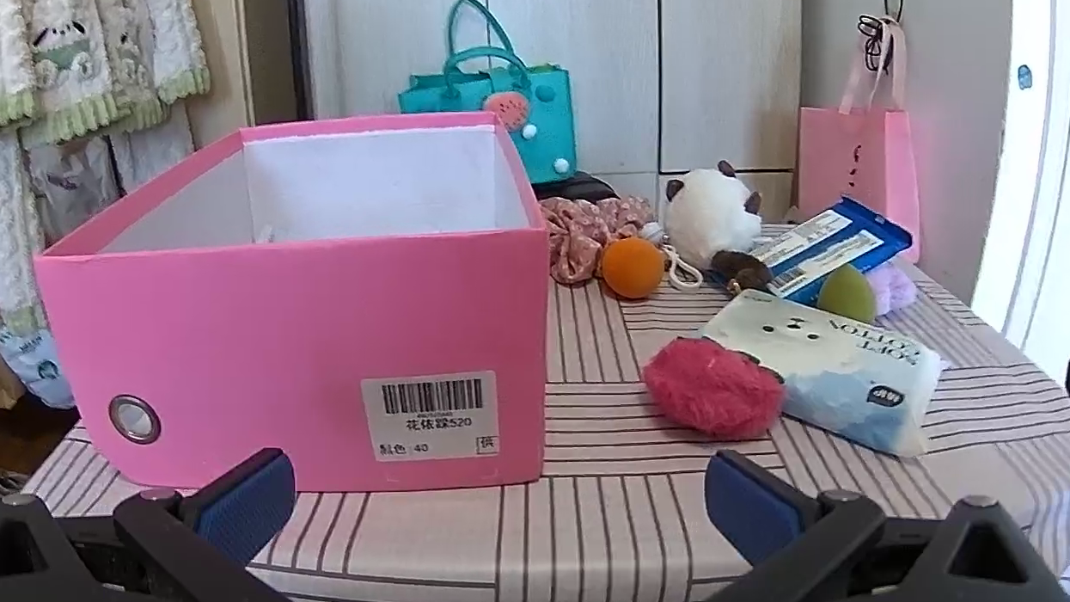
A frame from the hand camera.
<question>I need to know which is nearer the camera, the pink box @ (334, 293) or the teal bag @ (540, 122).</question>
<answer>The pink box</answer>
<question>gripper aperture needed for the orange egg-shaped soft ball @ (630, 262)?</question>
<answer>43 millimetres</answer>
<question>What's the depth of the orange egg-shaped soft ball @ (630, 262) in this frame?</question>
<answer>408 millimetres</answer>
